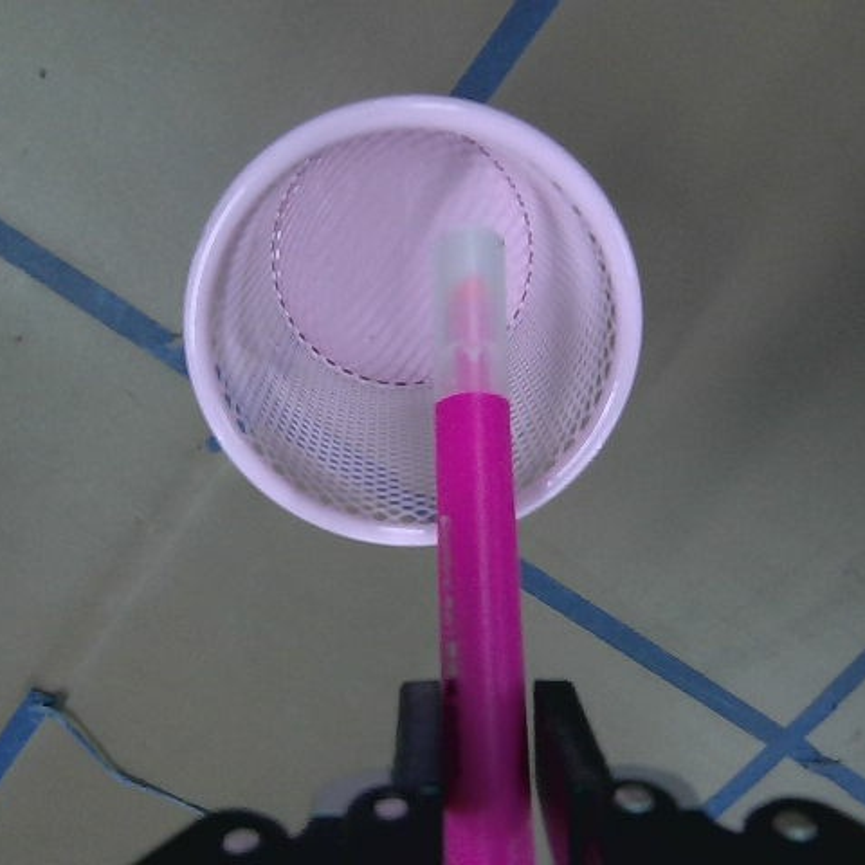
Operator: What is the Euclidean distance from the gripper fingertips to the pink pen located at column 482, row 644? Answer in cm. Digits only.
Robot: 2.1
